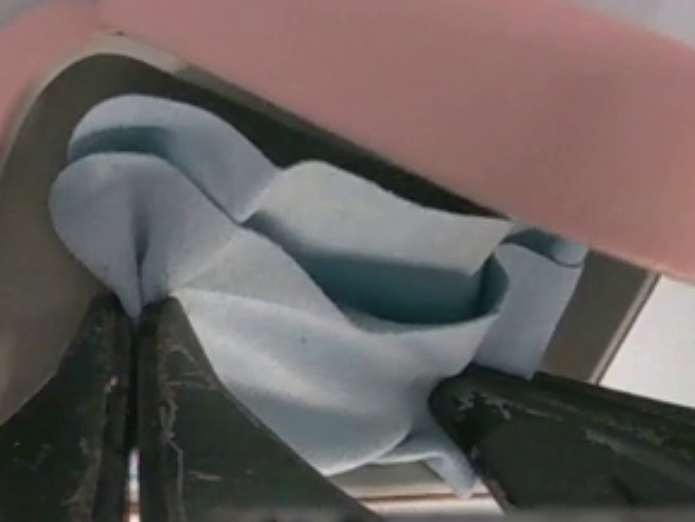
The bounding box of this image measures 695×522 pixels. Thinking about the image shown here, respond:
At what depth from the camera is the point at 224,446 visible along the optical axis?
8.9 centimetres

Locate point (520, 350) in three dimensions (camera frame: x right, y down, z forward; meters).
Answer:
(0.032, 0.017, 0.211)

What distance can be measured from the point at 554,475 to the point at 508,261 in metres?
0.041

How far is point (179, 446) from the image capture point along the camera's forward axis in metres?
0.088

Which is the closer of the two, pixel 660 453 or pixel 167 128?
pixel 167 128

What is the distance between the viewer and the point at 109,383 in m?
0.103

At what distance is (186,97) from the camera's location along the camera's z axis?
0.137 metres

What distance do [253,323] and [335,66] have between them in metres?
0.079

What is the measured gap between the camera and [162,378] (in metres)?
0.105

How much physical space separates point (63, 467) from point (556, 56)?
4.9 cm

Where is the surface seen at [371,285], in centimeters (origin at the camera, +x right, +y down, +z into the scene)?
(0.3, 0.4, 17.5)

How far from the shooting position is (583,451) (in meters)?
0.199

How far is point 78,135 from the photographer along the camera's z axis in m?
0.127

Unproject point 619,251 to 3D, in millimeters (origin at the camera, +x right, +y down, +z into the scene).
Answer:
(19, -1, 79)

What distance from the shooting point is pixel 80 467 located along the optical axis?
8.2 cm

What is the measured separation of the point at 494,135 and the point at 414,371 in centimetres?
12.0

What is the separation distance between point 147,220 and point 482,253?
0.224 feet

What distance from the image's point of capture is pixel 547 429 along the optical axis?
7.93 inches
